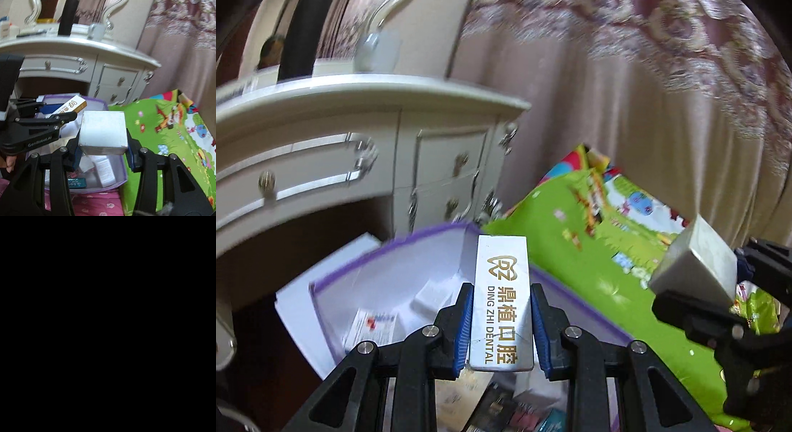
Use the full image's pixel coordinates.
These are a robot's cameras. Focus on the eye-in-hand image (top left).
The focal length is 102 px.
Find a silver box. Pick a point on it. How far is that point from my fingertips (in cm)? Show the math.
Where the fingertips would meet: pixel (105, 132), depth ~ 12.9 cm
Silver box: pixel (103, 131), depth ~ 9.4 cm
Ahead = object depth - fingertip depth = 9.4 - 12.9 = -3.5 cm
Right of the fingertips ~ -0.2 cm
Down from the fingertips ~ -1.1 cm
Total distance = sqrt(ahead**2 + right**2 + down**2) = sqrt((-3.5)**2 + (-0.2)**2 + (-1.1)**2) = 3.7 cm
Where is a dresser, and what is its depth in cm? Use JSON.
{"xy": [69, 50], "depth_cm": 38.0}
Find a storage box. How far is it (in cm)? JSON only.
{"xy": [102, 106], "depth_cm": 40.8}
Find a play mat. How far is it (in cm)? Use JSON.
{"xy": [177, 133], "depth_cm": 37.7}
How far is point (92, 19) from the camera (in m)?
2.460
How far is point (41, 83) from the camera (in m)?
0.556
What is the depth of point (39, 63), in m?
0.381
